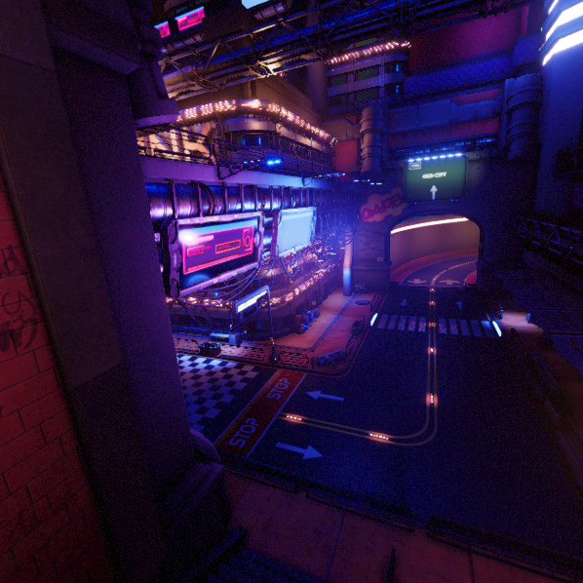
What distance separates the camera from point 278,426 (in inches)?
814

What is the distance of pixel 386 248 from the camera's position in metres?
49.0

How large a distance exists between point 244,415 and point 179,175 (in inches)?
651

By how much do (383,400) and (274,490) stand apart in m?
10.3

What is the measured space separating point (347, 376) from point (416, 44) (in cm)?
5138

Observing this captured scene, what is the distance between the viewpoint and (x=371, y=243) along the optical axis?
4722 cm

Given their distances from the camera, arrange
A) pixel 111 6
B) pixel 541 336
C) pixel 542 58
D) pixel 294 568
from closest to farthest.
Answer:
1. pixel 111 6
2. pixel 294 568
3. pixel 541 336
4. pixel 542 58

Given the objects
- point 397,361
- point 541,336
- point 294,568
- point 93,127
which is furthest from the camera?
point 541,336

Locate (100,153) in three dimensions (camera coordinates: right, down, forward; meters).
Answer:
(-4.98, -3.61, 8.10)

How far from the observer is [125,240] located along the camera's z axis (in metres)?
8.87

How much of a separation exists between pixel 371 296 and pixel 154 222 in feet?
125

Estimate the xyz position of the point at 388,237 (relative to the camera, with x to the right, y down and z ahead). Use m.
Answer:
(15.24, -8.51, 48.73)

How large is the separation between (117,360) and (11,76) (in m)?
5.85

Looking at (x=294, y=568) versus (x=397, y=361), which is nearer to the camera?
(x=294, y=568)

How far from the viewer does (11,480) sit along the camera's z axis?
5955mm

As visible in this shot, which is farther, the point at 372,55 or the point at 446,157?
the point at 372,55

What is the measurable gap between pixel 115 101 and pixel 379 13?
17995 mm

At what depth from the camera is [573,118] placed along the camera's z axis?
108 feet

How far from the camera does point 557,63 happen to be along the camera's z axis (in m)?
33.1

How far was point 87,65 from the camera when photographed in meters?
7.68

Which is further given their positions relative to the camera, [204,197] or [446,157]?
[446,157]

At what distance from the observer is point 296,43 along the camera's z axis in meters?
20.5

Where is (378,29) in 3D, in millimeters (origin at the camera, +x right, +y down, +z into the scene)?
(5586, -16715, 19630)
